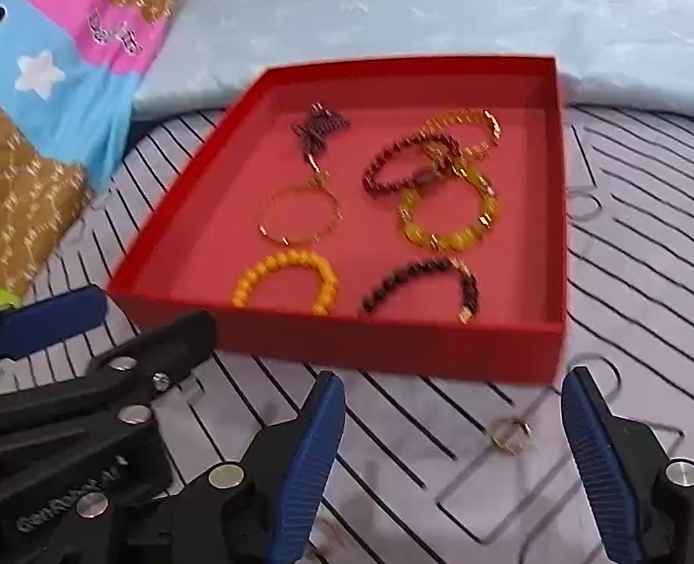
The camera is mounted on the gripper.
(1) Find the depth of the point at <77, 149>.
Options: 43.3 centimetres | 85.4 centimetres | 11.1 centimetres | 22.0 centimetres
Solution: 43.3 centimetres
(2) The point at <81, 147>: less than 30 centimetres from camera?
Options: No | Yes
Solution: No
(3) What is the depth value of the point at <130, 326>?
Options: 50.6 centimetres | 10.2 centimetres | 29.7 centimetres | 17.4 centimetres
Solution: 29.7 centimetres
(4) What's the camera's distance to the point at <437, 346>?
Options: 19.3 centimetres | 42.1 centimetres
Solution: 19.3 centimetres
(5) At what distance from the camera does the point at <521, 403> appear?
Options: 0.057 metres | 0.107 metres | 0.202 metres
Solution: 0.202 metres
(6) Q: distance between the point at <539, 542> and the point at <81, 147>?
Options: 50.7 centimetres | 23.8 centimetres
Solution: 50.7 centimetres
